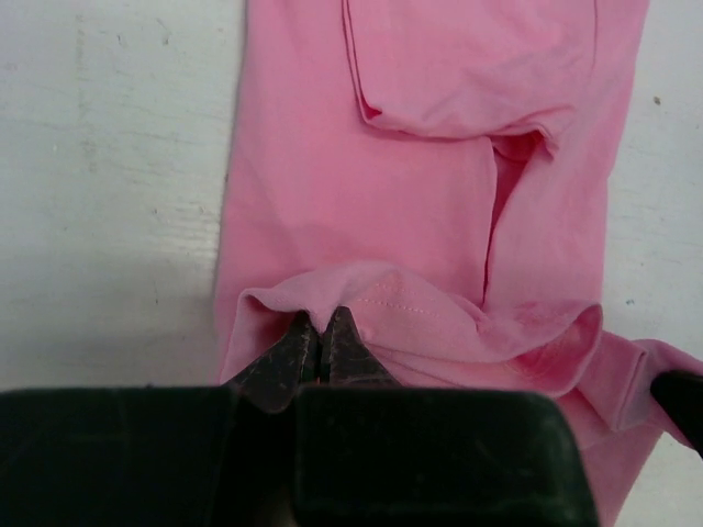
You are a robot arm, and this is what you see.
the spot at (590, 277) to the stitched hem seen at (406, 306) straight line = 15.3 cm
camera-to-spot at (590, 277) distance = 25.6 cm
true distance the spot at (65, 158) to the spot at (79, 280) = 4.9 cm
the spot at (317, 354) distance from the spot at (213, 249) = 10.2 cm
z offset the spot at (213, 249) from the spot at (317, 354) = 8.4 cm
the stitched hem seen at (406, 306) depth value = 16.6 cm
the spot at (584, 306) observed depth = 18.0 cm
